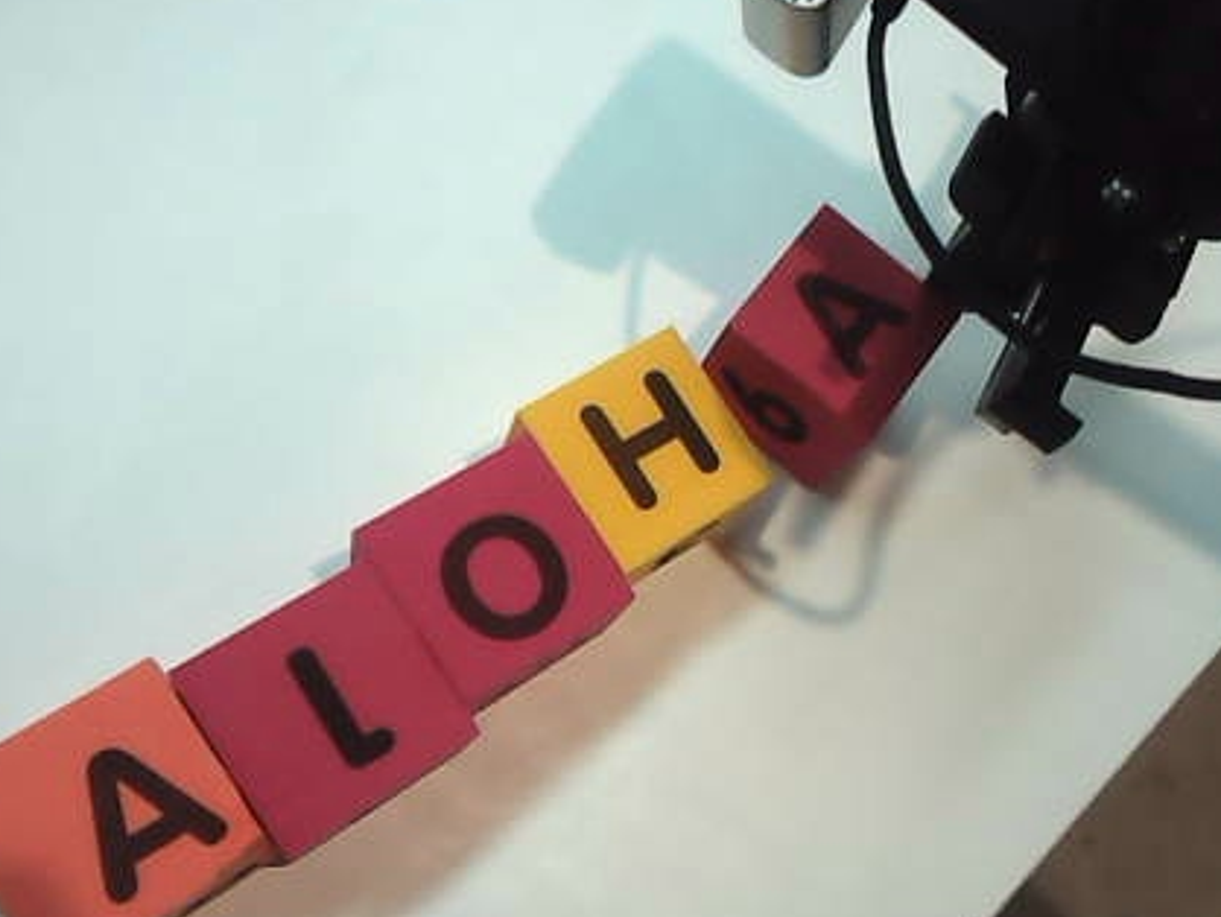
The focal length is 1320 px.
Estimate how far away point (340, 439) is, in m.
0.372
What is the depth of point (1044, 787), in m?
0.403
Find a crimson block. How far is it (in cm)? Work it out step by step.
Position in the image: (833, 334)
Opposite edges: (752, 292), (892, 406)
Size in pixels = sqrt((892 - 752)**2 + (406 - 292)**2) = 181 px
True size ~ 5.0 cm
Distance = focal length * true size / size in pixels = 1320 * 5.0 / 181 = 36.5 cm
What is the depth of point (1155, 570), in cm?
43.4
